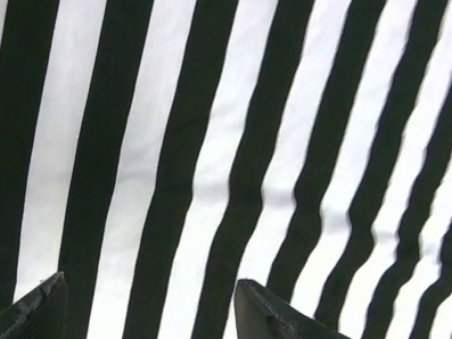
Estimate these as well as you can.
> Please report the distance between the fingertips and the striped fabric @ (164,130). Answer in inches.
Approx. 3 in.
